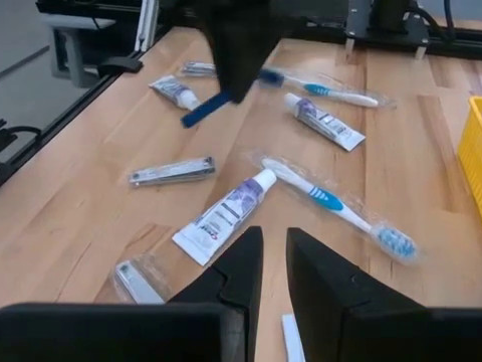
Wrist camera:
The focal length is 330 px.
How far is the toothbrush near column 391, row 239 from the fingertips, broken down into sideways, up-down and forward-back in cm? 9.6 cm right, 7.0 cm down, 11.9 cm forward.
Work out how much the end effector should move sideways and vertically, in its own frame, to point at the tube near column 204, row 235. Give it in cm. 4.6 cm left, 7.4 cm down.
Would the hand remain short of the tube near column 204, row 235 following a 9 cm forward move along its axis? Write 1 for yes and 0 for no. 1
